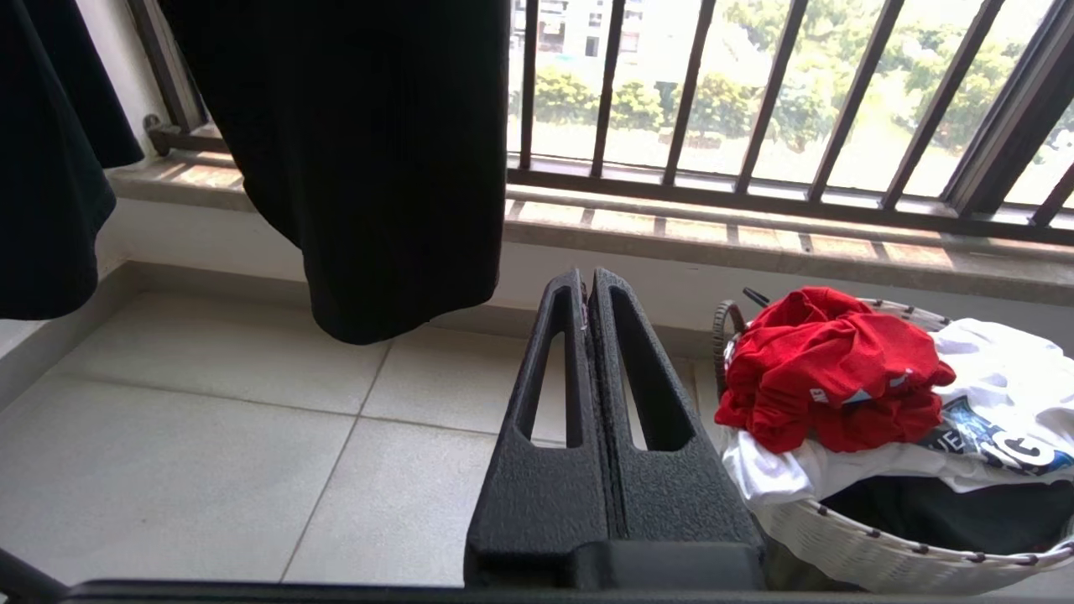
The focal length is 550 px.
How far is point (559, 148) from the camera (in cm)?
100.1
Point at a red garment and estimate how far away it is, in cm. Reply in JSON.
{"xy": [836, 367], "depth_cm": 52.0}
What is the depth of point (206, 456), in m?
0.900
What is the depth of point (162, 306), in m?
1.145
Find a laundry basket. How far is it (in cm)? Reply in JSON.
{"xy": [859, 554], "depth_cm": 51.2}
